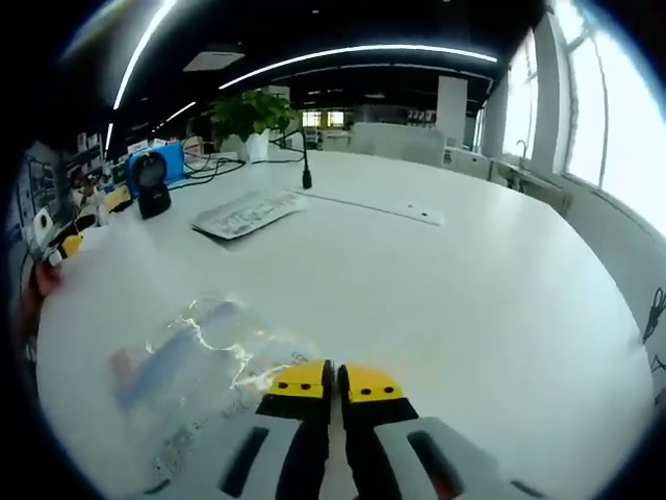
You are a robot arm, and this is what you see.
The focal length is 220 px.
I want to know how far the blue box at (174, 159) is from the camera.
54.4 centimeters
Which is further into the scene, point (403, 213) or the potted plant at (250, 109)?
the potted plant at (250, 109)
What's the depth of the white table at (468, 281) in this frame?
19.7 centimeters
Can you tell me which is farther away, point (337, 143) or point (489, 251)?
point (337, 143)
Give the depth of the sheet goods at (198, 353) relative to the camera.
11.9 centimeters
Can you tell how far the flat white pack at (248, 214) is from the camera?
28.0 centimeters
